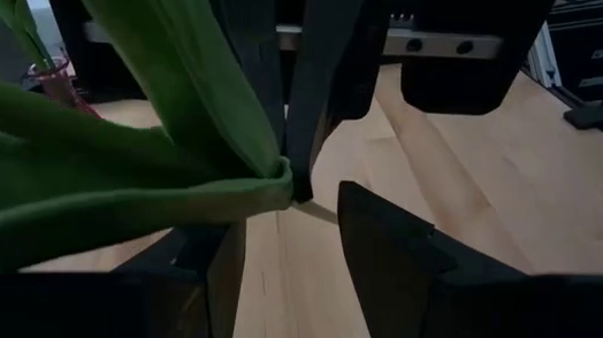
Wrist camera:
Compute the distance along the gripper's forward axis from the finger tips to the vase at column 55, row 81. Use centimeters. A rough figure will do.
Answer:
Something like 22 centimeters.
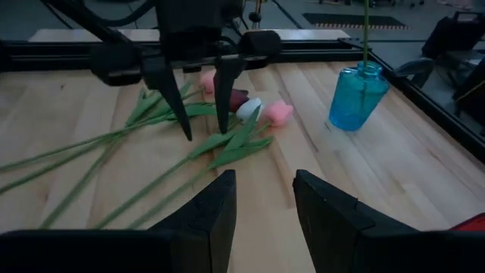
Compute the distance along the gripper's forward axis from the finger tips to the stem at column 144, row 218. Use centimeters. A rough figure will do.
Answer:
Something like 11 centimeters.
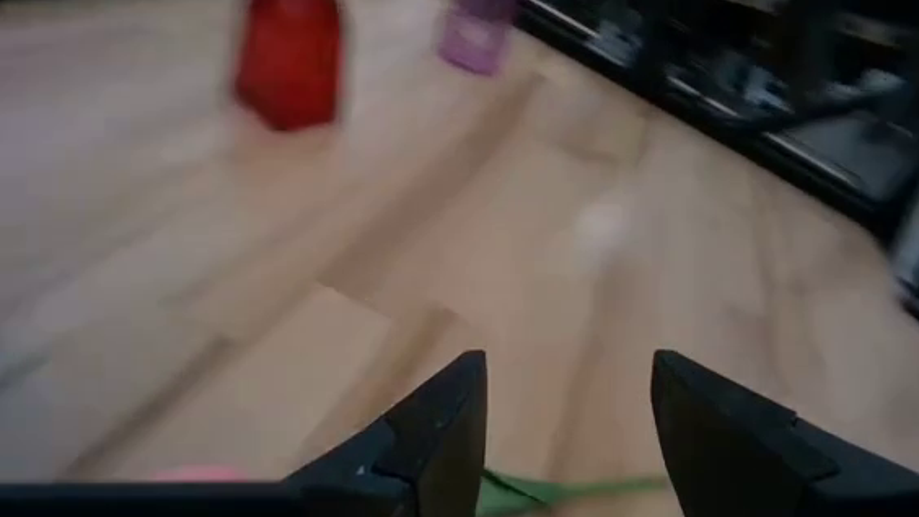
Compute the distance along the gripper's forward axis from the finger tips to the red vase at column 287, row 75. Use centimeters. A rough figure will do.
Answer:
Something like 24 centimeters.
